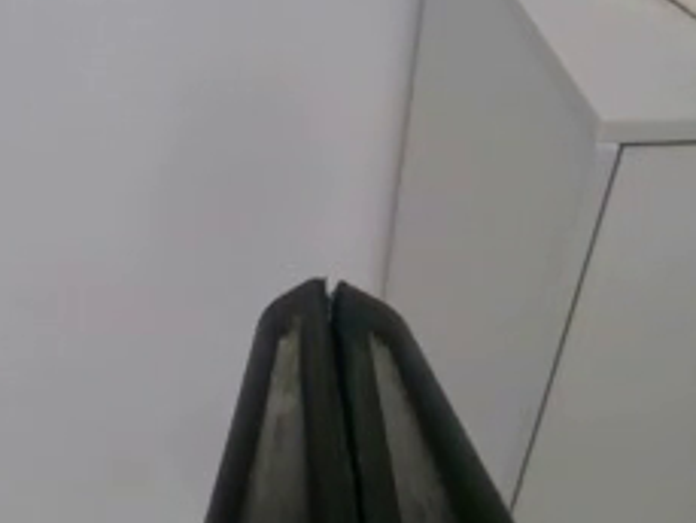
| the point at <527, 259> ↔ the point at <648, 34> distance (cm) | 11 |
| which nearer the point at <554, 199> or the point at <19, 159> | point at <554, 199> |
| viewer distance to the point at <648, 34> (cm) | 46 |
